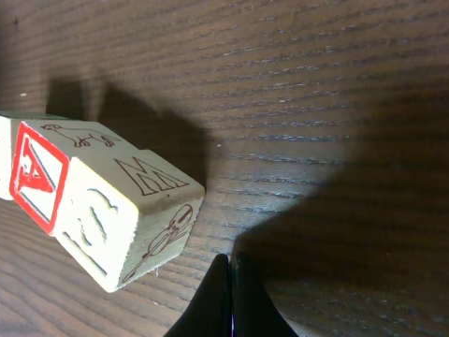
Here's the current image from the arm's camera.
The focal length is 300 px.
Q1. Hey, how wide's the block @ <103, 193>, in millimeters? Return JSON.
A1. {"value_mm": 40}

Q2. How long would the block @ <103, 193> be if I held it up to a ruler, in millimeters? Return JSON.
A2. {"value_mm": 65}

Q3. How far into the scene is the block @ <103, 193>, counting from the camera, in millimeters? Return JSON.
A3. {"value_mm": 83}

